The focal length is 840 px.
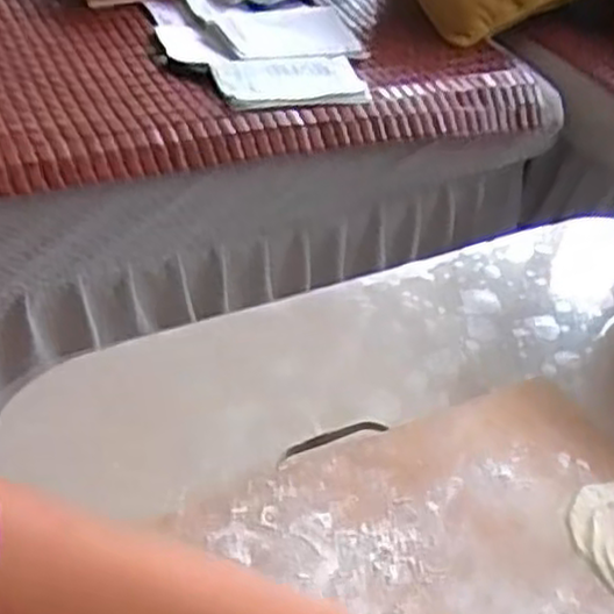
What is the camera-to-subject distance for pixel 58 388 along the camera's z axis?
60.1cm

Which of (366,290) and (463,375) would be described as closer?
(463,375)

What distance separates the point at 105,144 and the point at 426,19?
0.558m

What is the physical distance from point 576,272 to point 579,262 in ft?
0.061

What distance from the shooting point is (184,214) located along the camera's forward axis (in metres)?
1.091

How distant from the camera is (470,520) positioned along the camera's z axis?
1.661 ft

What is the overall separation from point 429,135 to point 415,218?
0.107 m

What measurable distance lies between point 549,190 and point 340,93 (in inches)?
14.59

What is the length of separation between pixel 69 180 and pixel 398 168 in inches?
17.26

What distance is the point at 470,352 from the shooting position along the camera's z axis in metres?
0.676

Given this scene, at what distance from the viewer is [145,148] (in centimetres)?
105.8

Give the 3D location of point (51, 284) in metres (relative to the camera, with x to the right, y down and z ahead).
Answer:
(-0.310, -0.023, 1.045)

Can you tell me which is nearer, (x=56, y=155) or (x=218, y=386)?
(x=218, y=386)

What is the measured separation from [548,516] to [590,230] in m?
0.930

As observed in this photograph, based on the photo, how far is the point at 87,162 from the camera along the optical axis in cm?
102.2

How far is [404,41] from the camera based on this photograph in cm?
134.4

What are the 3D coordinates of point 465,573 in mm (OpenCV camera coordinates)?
(95, 158, 476)

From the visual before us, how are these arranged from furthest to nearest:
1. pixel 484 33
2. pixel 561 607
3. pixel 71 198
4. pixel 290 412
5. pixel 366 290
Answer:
pixel 484 33, pixel 71 198, pixel 366 290, pixel 290 412, pixel 561 607

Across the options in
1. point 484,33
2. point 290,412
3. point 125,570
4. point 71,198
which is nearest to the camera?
point 125,570

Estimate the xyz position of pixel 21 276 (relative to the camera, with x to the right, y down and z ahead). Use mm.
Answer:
(-339, -32, 1026)

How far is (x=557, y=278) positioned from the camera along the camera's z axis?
1399 mm

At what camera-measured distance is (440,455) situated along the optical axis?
550mm
